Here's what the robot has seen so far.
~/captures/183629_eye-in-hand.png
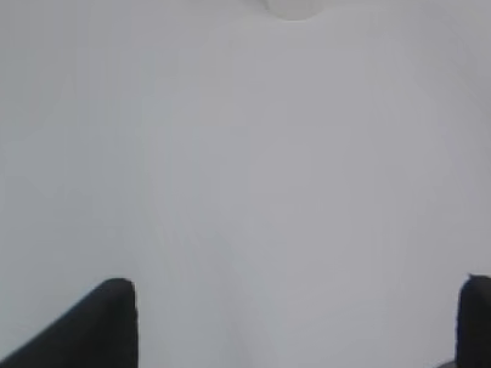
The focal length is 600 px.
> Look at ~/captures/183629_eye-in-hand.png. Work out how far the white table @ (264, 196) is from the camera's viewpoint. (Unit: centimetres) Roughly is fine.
It's roughly 43 cm from the lens.
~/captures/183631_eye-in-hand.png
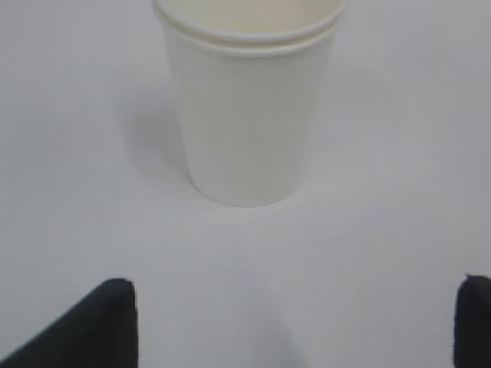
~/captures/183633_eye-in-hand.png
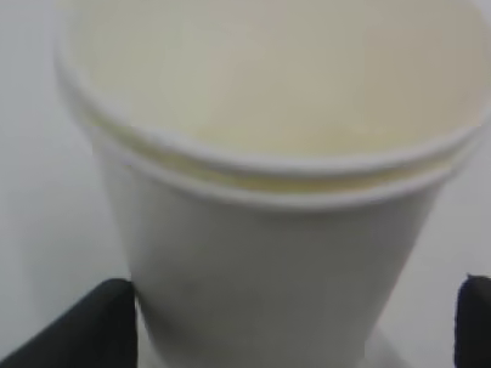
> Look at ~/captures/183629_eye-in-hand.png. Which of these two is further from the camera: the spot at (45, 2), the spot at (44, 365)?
That's the spot at (45, 2).
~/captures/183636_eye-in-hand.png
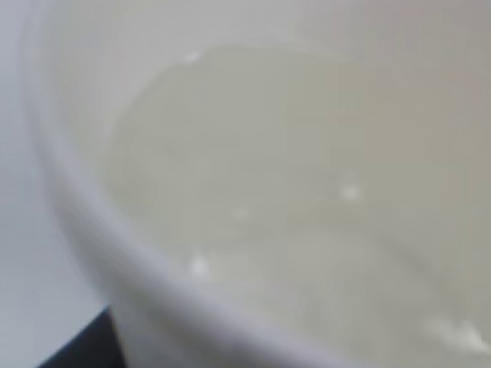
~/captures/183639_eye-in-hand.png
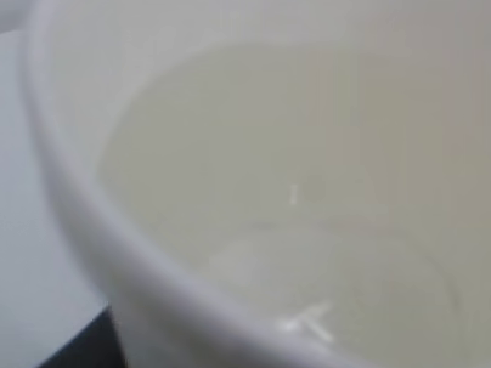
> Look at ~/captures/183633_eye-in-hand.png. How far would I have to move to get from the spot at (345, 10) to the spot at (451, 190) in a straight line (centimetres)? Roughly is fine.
10 cm
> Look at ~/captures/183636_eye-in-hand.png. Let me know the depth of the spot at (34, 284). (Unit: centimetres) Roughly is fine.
Roughly 24 cm from the viewpoint.
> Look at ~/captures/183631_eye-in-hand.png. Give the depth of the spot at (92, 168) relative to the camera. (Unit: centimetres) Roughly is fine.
27 cm from the camera.
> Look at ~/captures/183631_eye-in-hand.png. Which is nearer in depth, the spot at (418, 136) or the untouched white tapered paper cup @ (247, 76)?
Should be the untouched white tapered paper cup @ (247, 76).
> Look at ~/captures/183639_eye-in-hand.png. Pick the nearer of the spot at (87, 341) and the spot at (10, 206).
The nearer one is the spot at (87, 341).
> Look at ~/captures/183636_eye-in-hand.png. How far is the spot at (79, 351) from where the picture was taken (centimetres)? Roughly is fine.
Maybe 9 cm.
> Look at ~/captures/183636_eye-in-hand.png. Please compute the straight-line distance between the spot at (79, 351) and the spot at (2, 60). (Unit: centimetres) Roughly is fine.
Looks like 30 cm.
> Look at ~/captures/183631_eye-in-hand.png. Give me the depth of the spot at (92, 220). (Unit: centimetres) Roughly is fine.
It's 24 cm away.
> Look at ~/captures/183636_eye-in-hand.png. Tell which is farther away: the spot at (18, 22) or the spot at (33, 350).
My answer is the spot at (18, 22).
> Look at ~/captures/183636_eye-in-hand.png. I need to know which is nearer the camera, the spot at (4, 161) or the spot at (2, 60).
The spot at (4, 161) is closest.
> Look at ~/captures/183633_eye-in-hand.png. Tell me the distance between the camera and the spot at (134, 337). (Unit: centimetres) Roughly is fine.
It's about 12 cm away.
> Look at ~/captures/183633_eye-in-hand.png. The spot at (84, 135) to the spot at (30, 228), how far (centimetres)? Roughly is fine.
Approximately 4 cm.
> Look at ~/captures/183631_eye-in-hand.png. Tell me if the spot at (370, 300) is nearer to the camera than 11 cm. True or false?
false
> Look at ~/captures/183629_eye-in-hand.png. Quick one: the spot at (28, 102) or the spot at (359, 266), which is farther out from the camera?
The more distant is the spot at (28, 102).
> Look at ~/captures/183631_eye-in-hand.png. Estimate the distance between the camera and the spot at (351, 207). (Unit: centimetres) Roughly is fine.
The spot at (351, 207) sits about 25 cm away.
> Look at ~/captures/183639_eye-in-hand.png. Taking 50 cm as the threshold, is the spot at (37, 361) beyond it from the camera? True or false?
false
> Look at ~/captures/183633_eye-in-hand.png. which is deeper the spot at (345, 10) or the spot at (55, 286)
The spot at (55, 286) sits farther back.
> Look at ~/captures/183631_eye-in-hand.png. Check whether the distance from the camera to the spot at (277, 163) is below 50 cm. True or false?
true
